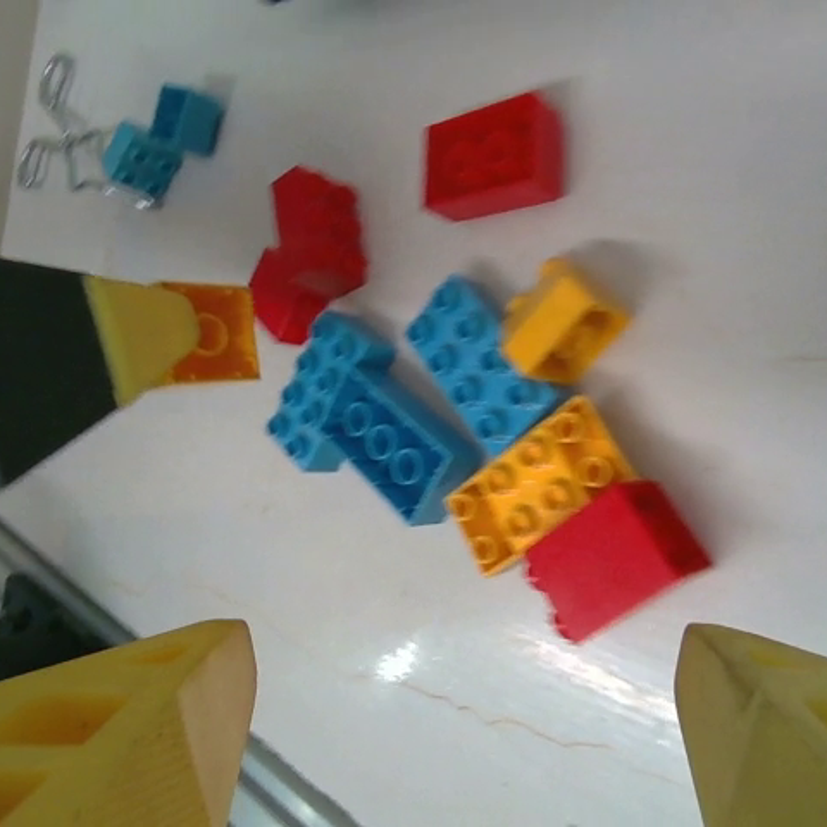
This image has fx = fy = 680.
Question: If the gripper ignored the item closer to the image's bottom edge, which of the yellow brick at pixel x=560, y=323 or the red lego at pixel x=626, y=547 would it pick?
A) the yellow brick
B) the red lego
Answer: A

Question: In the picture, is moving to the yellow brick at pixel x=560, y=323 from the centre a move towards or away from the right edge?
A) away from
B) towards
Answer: B

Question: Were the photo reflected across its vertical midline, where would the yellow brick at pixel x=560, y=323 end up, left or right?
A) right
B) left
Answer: B

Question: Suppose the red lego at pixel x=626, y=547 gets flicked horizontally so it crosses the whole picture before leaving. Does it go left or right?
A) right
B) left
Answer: B

